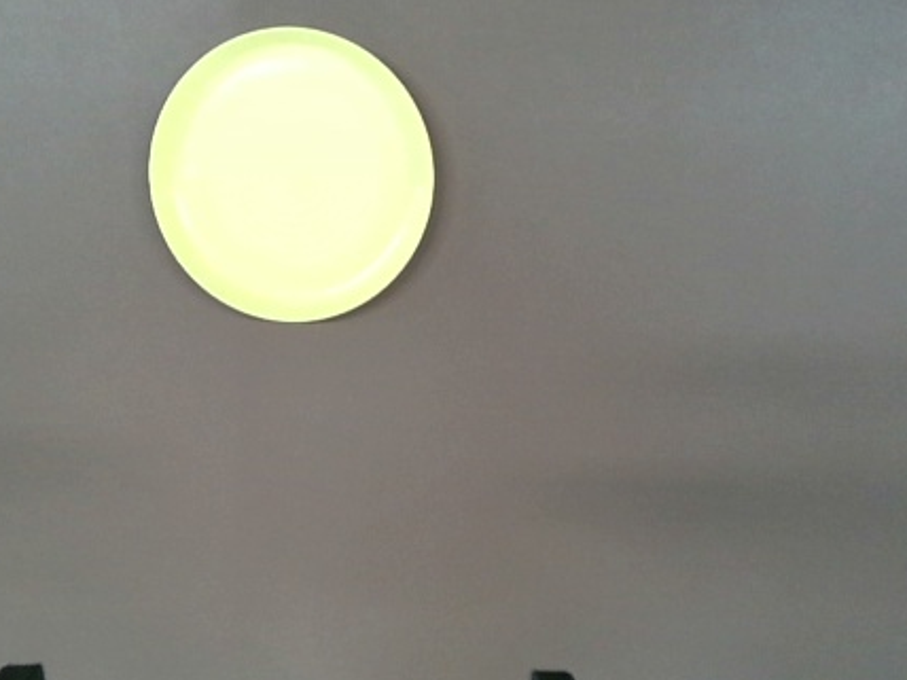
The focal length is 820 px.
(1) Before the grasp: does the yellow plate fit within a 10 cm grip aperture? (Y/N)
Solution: N
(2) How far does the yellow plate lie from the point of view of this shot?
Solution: 54.0 cm
